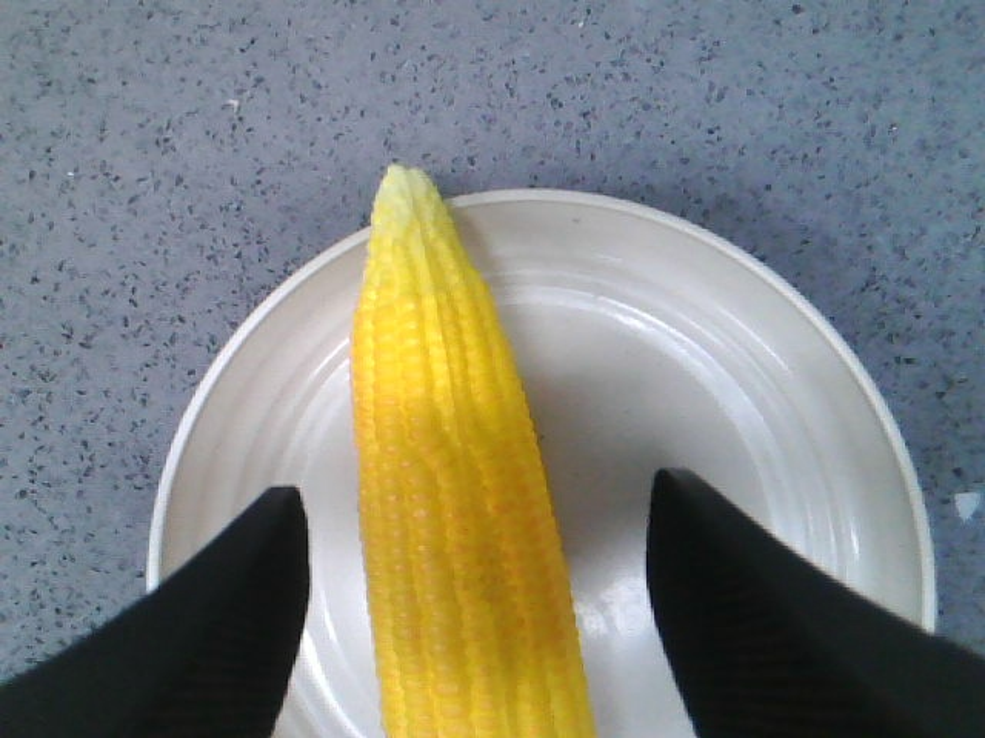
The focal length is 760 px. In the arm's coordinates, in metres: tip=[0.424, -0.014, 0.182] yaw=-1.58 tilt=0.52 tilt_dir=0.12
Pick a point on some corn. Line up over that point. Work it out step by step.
Corn: pixel (467, 569)
Going straight down, the gripper lands at: (486, 502)
Offset right in the image ~ -0.004 m
Offset up in the image ~ -0.014 m
Image right, in the arm's axes = (cos(yaw), sin(yaw)) = (cos(-1.58), sin(-1.58)) = (-0.009, -1.000)
Image up, in the arm's axes = (-sin(yaw), cos(yaw)) = (1.000, -0.009)
Move = offset right * image right + offset up * image up = -0.004 * (-0.009, -1.000) + (-0.014) * (1.000, -0.009) = (-0.014, 0.004) m
New position = tip + move = (0.424, -0.014) + (-0.014, 0.004) = (0.410, -0.010) m
Distance to move = sqrt((-0.014)**2 + 0.004**2) = 0.015 m
Already lined up (within 0.02 m)? 0.015 < 0.02, so yes
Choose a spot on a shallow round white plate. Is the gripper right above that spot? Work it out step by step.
Shallow round white plate: pixel (668, 352)
Going straight down, the gripper lands at: (486, 502)
Offset right in the image ~ 0.051 m
Offset up in the image ~ 0.038 m
Image right, in the arm's axes = (cos(yaw), sin(yaw)) = (cos(-1.58), sin(-1.58)) = (-0.009, -1.000)
Image up, in the arm's axes = (-sin(yaw), cos(yaw)) = (1.000, -0.009)
Move = offset right * image right + offset up * image up = 0.051 * (-0.009, -1.000) + 0.038 * (1.000, -0.009) = (0.038, -0.051) m
New position = tip + move = (0.424, -0.014) + (0.038, -0.051) = (0.462, -0.065) m
Distance to move = sqrt(0.038**2 + (-0.051)**2) = 0.064 m
Lined up (within 0.02 m)? 0.064 >= 0.02, so no
